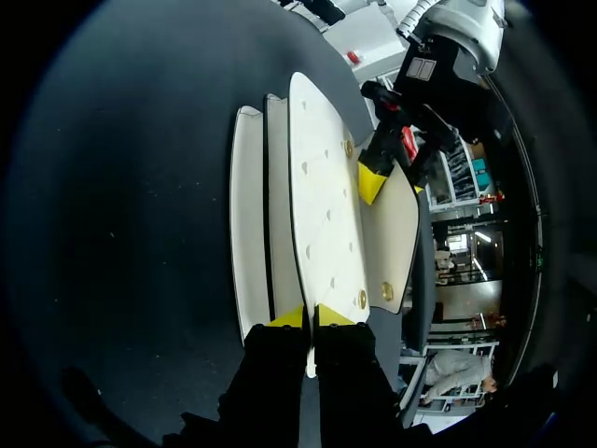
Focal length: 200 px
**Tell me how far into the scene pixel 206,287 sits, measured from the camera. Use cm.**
Roughly 11.1 centimetres.

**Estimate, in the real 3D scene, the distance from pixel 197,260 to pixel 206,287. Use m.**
Estimated: 0.018 metres.

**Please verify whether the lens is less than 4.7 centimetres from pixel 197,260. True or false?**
False.

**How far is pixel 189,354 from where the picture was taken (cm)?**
Pixel 189,354 sits about 9.1 centimetres away.

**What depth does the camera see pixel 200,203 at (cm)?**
Looks like 11.5 centimetres.

